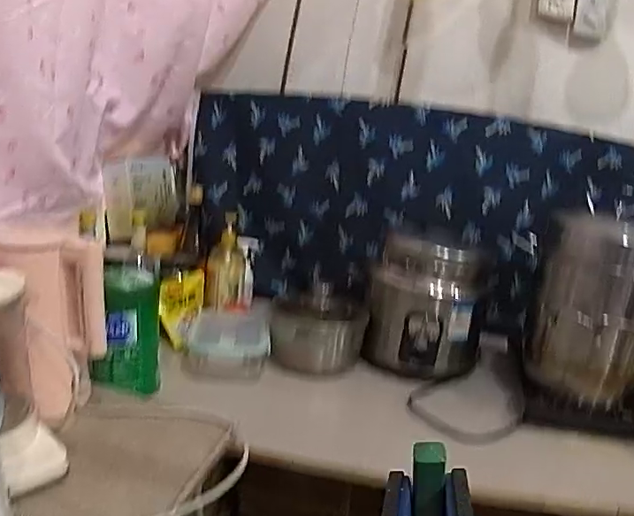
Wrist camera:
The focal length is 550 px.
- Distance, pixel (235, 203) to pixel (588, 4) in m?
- roughly 0.985 metres
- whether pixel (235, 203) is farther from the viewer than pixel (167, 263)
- yep
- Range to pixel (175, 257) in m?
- roughly 1.104 metres
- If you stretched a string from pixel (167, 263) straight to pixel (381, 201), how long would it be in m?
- roughly 0.490 metres
